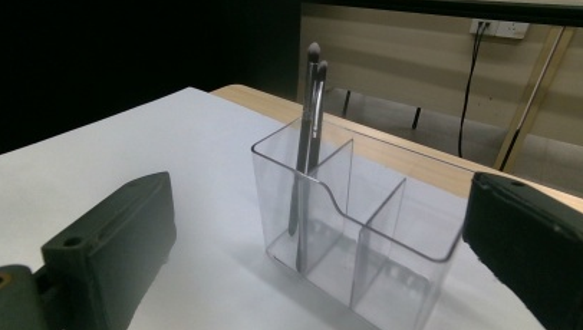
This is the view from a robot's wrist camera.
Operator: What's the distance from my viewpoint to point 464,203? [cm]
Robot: 17 cm
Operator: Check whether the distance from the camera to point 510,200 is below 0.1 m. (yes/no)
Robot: yes
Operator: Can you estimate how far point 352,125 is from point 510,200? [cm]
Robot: 40 cm
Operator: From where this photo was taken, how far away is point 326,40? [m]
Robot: 1.52 m
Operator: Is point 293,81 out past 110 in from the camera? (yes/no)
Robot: no
